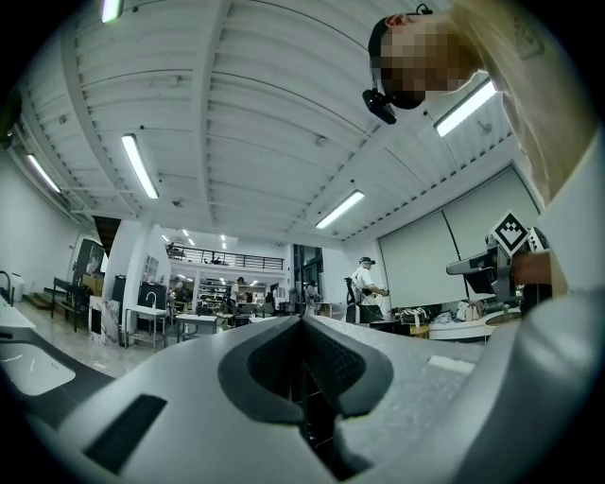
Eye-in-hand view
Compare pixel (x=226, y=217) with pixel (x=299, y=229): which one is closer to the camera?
That would be pixel (x=226, y=217).
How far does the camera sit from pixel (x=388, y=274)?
Depth: 333 cm.
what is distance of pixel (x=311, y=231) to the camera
Roughly 381 cm from the viewpoint.
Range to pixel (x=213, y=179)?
197 cm from the camera.
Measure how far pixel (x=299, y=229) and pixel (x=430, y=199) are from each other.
I'd say 310 cm.
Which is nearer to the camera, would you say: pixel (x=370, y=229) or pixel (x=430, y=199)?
Pixel (x=430, y=199), I think.
